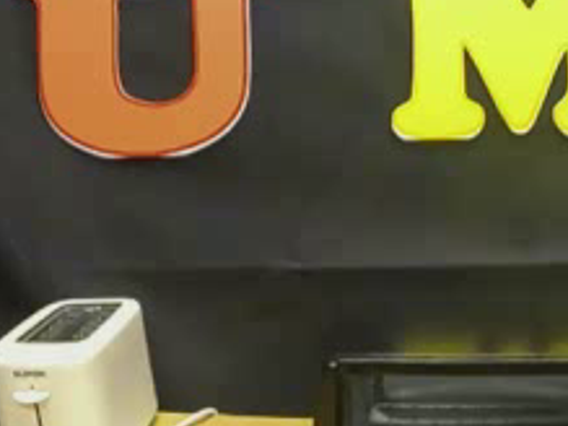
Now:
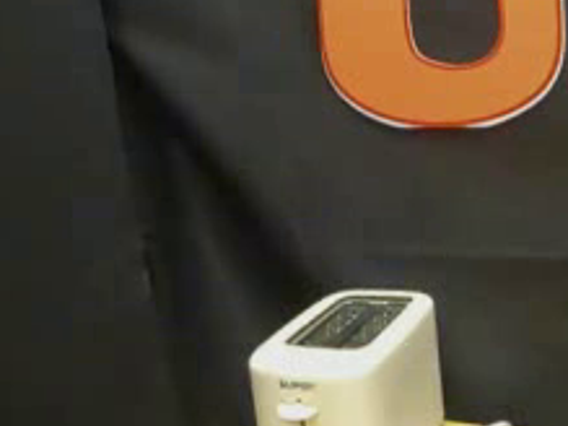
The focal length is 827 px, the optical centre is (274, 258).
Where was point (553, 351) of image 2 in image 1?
[244, 344]
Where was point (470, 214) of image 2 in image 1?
[166, 231]
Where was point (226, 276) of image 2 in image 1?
out of view
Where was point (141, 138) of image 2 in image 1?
out of view
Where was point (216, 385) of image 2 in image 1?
out of view
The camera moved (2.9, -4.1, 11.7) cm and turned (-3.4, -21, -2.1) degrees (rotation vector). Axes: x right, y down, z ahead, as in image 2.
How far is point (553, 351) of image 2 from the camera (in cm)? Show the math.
In image 1: (244, 344)
Lens distortion: too large to triangulate
Depth ≈ 82.1 cm
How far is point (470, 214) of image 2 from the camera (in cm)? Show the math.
In image 1: (166, 231)
Lens distortion: too large to triangulate
Depth ≈ 83.7 cm
